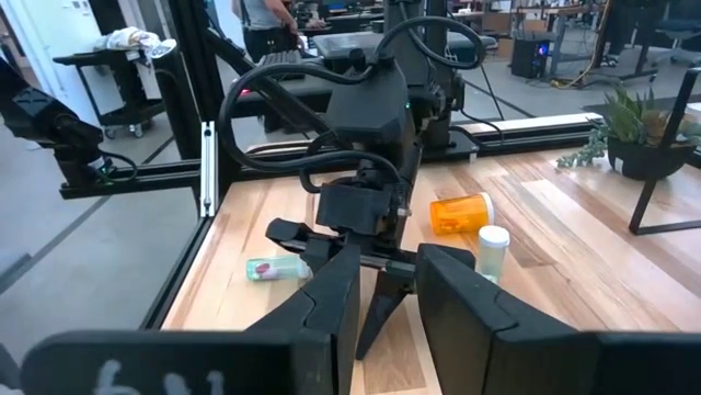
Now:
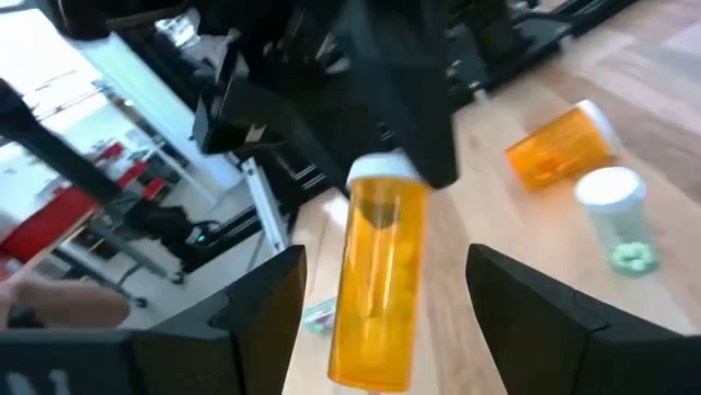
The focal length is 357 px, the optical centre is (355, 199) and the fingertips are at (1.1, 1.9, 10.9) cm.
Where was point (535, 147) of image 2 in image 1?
[449, 208]
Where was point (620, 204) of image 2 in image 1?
[499, 245]
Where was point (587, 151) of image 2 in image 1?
[476, 222]
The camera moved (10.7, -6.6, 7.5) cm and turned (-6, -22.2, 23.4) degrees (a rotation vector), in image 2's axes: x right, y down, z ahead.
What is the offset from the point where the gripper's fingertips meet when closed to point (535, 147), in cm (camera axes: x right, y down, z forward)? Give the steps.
Same point in image 1: (449, 208)
Lens distortion: small
Corrected for the turn = (449, 208) rotated by (6, 22.2, -23.4) degrees = (607, 90)
Shift in x = 607 - 535 = 72 px
Pixels from centre = 607 - 355 = 252 px
Depth = (focal length · move right - pixels from centre · move ahead) / shift = (357 · 10.7 - 252 · 7.5) / 72 = (3819.9 - 1890) / 72 = 1929.9 / 72 = 26.8 cm
Right of the camera = (x - centre x) · depth / focal length = (535 - 355) · 26.8 / 357 = 13.5 cm
Down from the camera = (y - centre y) · depth / focal length = (147 - 199) · 26.8 / 357 = -3.9 cm
From the fingertips = (right, down, depth) - fingertips = (13.5, -3.9, 26.8) - (1.1, 1.9, 10.9) = (12.4, -5.8, 15.9) cm
Is that point where the fingertips would close? no
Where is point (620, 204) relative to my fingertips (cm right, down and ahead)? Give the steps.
Same point in image 1: (499, 245)
Lens distortion: small
Corrected for the turn = (499, 245) rotated by (6, 22.2, -23.4) degrees = (699, 103)
Shift in y = 103 - 204 = -101 px
Pixels from centre = 103 - 199 = -96 px
Depth = (focal length · move down - pixels from centre · move ahead) / shift = (357 · (-6.6) - (-96) · 7.5) / (-101) = (-2356.2 - (-720)) / (-101) = -1636.2 / (-101) = 16.2 cm
Right of the camera ≈ 12.2 cm
Down from the camera ≈ 0.2 cm
From the fingertips = (right, down, depth) - fingertips = (12.2, 0.2, 16.2) - (1.1, 1.9, 10.9) = (11.1, -1.7, 5.3) cm
Is that point where the fingertips would close? no
